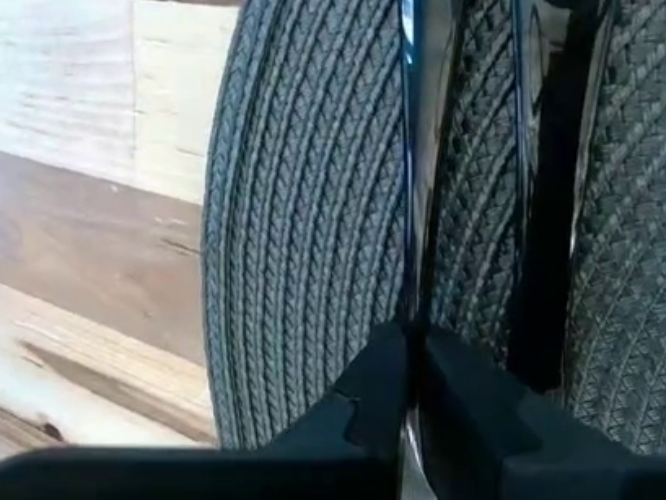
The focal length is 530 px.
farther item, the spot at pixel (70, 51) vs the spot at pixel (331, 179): the spot at pixel (70, 51)
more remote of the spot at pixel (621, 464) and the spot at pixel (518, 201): the spot at pixel (518, 201)
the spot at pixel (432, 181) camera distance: 3.6 in
